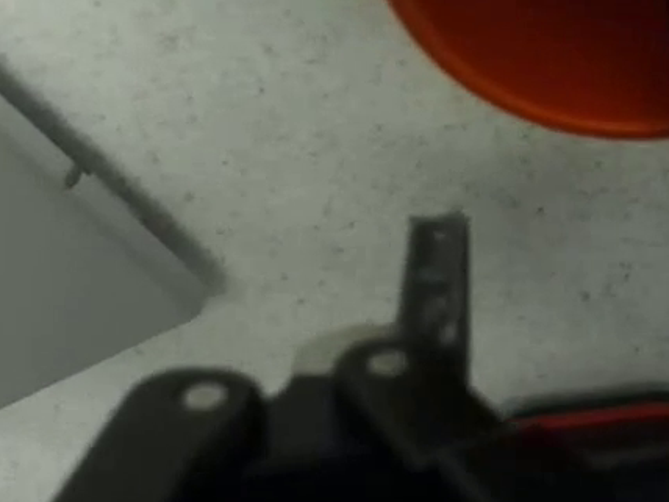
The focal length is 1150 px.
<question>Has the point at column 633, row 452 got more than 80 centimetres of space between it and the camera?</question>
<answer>no</answer>
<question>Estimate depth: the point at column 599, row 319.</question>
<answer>33.3 centimetres</answer>
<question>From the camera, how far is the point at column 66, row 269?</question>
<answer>29.9 centimetres</answer>
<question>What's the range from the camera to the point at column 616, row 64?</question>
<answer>17.1 centimetres</answer>
